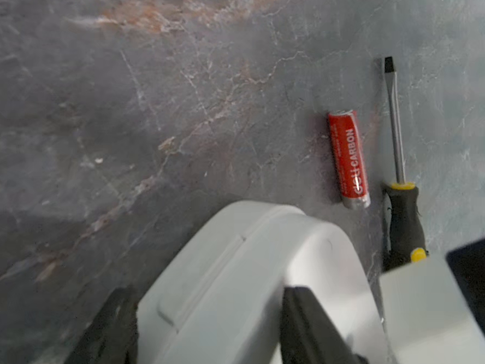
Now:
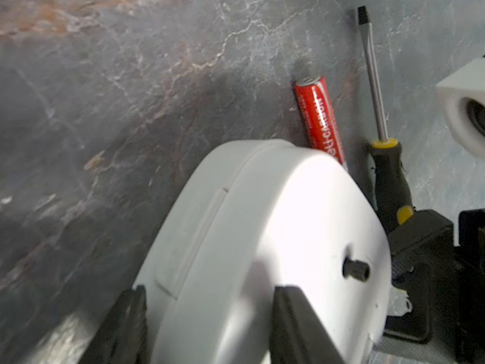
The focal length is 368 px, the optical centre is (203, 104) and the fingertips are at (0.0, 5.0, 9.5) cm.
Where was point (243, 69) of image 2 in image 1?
[288, 92]
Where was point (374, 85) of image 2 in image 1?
[395, 130]
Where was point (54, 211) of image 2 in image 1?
[132, 179]
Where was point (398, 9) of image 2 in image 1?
[419, 66]
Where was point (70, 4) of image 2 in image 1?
[165, 8]
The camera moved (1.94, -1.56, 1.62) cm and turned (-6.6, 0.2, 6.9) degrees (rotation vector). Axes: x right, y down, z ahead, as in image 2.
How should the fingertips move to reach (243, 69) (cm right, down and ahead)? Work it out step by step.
Match in image 1: (288, 92)
Lens distortion: small
With the camera's turn undone = (288, 92) rotated by (6.6, -0.2, -6.9) degrees = (283, 39)
Shift in x = 283 - 243 = 40 px
Pixels from centre = 283 - 203 = 80 px
Depth = (focal length * move right - pixels from centre * move ahead) / shift = (368 * 1.94 - 80 * 1.62) / 40 = (713.92 - 129.6) / 40 = 584.32 / 40 = 14.6 cm
Right of the camera = (x - centre x) * depth / focal length = (243 - 203) * 14.6 / 368 = 1.6 cm
Down from the camera = (y - centre y) * depth / focal length = (69 - 104) * 14.6 / 368 = -1.4 cm
From the fingertips = (right, down, depth) - fingertips = (1.6, -1.4, 14.6) - (0.0, 5.0, 9.5) = (1.6, -6.4, 5.1) cm
If I closed now, would that point be between the fingertips? no
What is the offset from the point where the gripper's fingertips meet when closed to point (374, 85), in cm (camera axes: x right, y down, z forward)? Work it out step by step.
Match in image 1: (395, 130)
Lens distortion: small, but non-square pixels can throw off triangulation
Depth ≈ 21.0 cm
Right of the camera = (x - centre x) * depth / focal length = (374 - 203) * 21.0 / 368 = 9.8 cm
Down from the camera = (y - centre y) * depth / focal length = (85 - 104) * 21.0 / 368 = -1.1 cm
From the fingertips = (right, down, depth) - fingertips = (9.8, -1.1, 21.0) - (0.0, 5.0, 9.5) = (9.8, -6.1, 11.5) cm
If I closed now, would that point be between the fingertips? no
